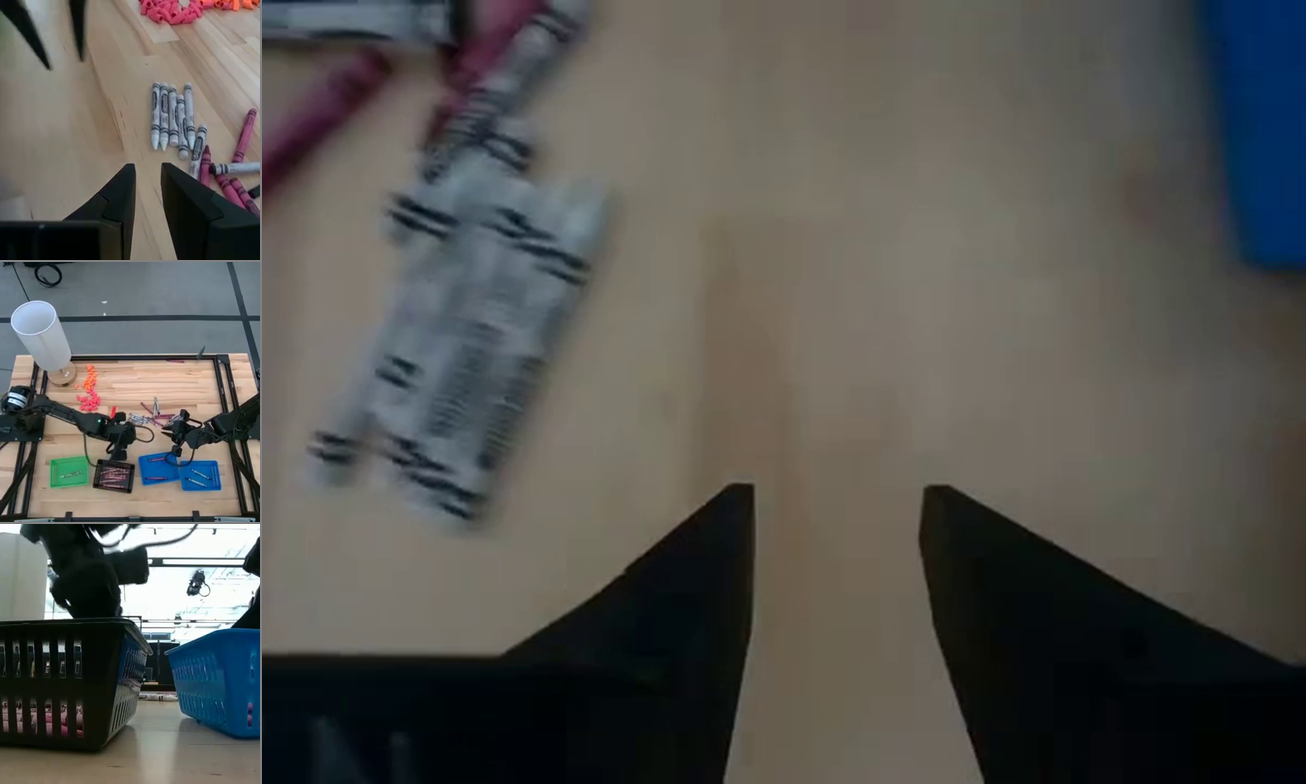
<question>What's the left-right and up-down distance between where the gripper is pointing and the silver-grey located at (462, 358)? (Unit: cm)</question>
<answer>left 8.7 cm, up 0.6 cm</answer>
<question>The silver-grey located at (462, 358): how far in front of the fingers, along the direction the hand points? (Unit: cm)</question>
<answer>6.6 cm</answer>
